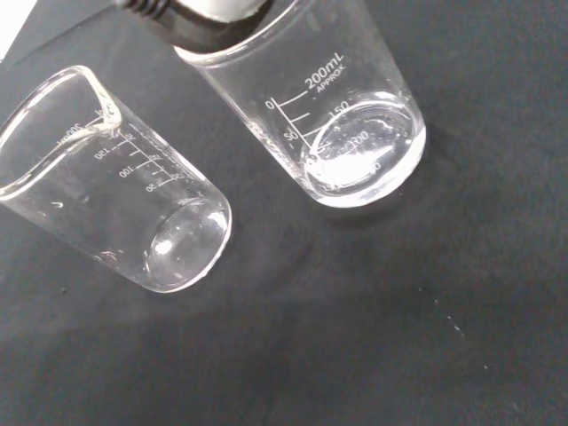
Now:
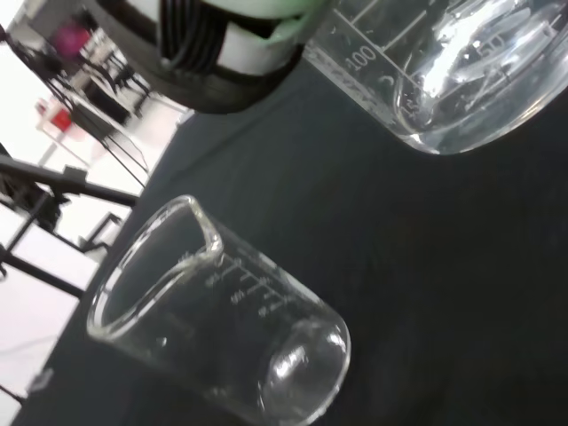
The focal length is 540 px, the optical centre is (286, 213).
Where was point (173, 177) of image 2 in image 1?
[46, 46]
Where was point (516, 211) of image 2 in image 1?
hidden
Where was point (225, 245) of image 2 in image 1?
[122, 119]
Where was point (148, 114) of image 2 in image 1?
out of view
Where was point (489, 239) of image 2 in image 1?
hidden
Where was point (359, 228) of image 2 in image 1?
hidden
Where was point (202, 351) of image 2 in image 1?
[95, 218]
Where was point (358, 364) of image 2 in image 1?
[236, 237]
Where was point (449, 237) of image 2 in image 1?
hidden
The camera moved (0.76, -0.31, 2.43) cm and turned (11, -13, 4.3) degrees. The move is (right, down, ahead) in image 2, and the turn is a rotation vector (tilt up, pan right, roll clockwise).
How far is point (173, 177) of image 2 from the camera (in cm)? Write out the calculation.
In image 1: (46, 46)
Lens distortion: small
Corrected for the turn = (46, 46) rotated by (-11, 13, -4.3) degrees = (180, 174)
Shift in x = 180 - 173 = 7 px, too small to triangulate
Estimated depth: about 63.4 cm
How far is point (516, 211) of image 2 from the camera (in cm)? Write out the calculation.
In image 1: hidden, so can't triangulate
Estimated depth: about 22.8 cm
